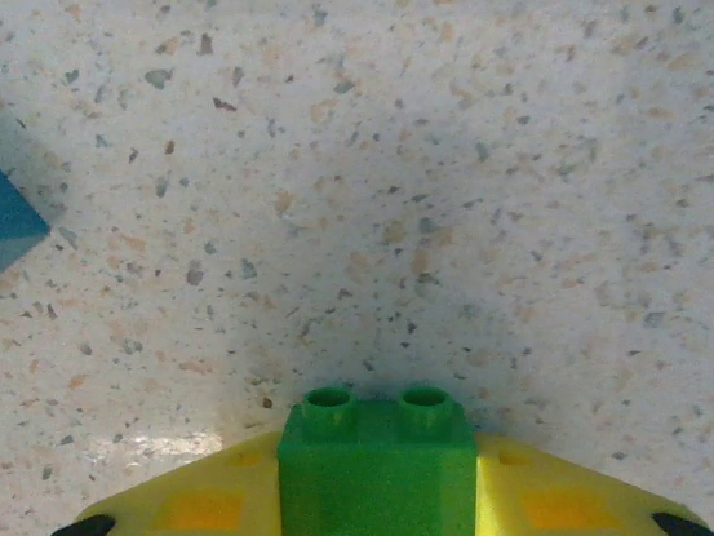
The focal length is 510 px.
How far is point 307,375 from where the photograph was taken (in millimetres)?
95

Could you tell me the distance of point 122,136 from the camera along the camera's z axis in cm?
8.9

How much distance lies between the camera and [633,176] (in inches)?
3.44

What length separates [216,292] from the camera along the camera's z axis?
9.3cm

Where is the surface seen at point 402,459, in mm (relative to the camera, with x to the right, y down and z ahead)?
(7, 30, 78)

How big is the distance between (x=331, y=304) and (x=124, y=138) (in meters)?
0.046

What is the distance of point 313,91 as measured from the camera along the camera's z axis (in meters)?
0.087

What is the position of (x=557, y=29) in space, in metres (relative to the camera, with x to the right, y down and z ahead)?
(0.034, -0.040, 0.084)

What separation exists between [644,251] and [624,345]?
0.018 m

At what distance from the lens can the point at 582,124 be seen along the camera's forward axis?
0.086 metres

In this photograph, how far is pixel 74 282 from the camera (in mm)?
93

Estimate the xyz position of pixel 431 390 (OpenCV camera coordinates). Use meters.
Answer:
(0.013, 0.022, 0.089)

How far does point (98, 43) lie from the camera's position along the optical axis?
0.087 metres

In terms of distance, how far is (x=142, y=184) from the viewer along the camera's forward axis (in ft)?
0.296

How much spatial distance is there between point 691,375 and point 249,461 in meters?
0.082

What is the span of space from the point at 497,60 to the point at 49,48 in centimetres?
7.6

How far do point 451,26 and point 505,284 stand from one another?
46 mm
